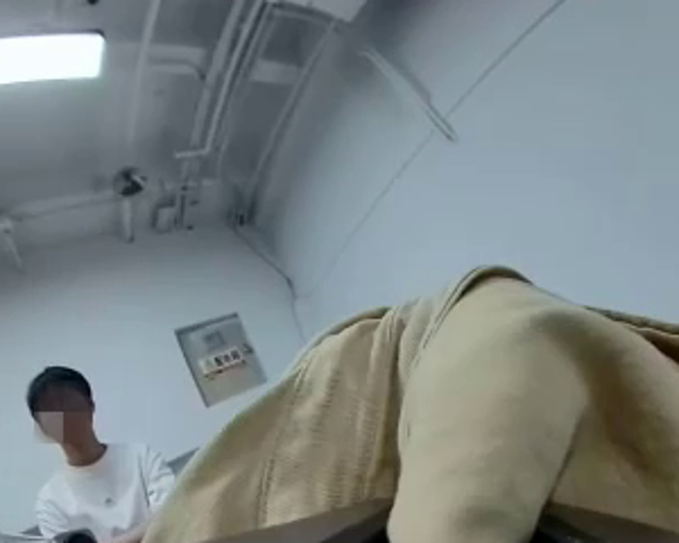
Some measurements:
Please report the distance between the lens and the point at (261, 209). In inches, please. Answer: 114.6 in from the camera.
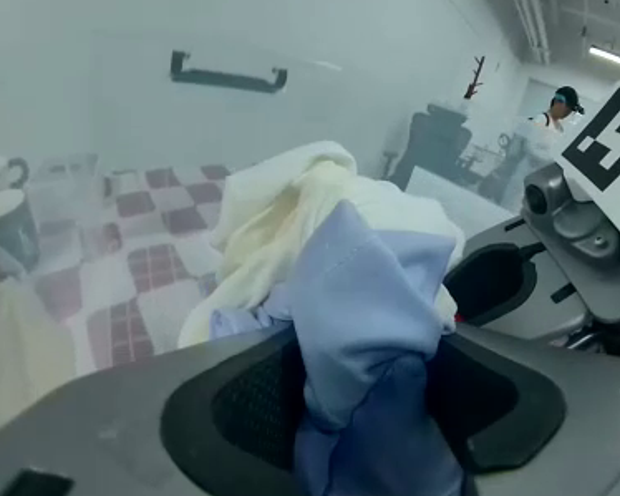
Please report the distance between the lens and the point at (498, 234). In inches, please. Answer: 5.6 in from the camera.
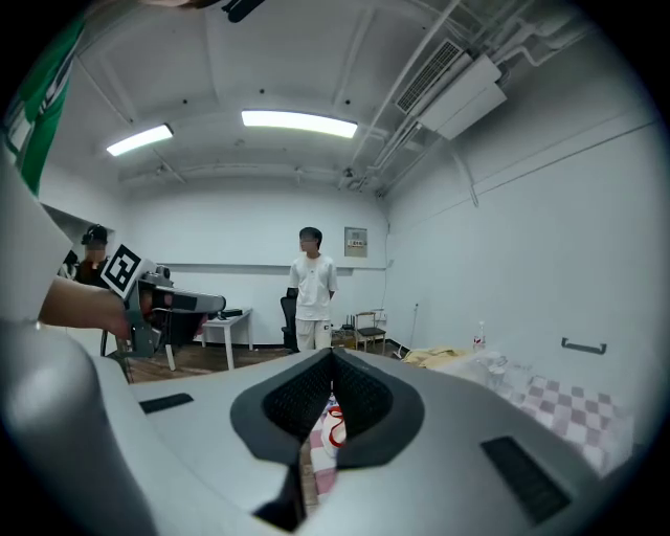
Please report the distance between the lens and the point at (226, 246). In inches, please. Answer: 89.7 in from the camera.
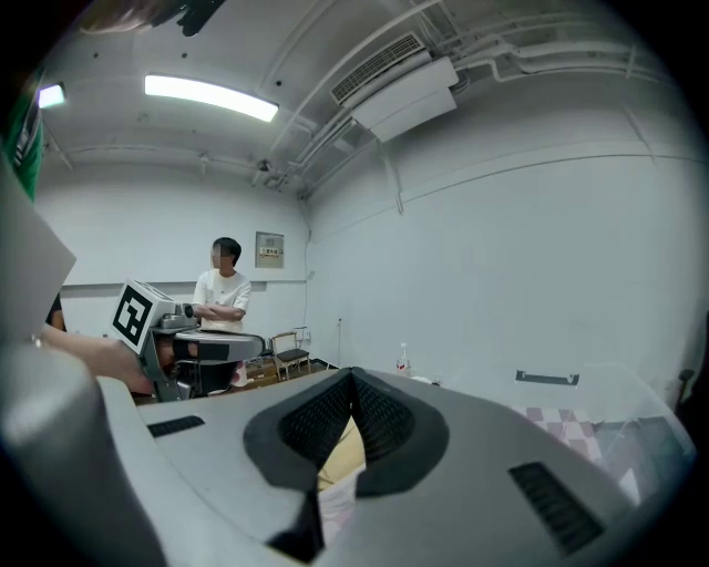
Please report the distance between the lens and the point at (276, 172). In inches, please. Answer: 81.0 in from the camera.
